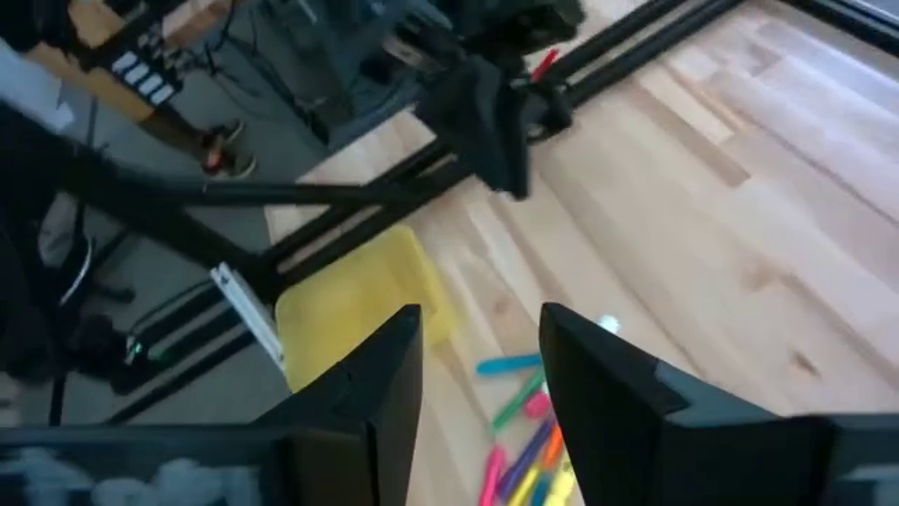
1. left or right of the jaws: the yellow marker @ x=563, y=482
Right
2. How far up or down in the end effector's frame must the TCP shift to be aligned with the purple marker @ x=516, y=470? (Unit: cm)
Down 27 cm
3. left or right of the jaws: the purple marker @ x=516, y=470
Right
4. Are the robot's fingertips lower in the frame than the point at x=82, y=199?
Yes
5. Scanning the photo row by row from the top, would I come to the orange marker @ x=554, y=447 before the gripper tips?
No
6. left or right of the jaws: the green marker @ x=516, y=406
Right
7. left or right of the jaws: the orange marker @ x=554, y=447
Right
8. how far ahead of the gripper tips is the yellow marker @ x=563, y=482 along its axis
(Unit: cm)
20 cm
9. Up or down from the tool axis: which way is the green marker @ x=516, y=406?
Down
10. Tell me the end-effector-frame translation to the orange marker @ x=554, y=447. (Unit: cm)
Right 8 cm, down 25 cm, forward 22 cm
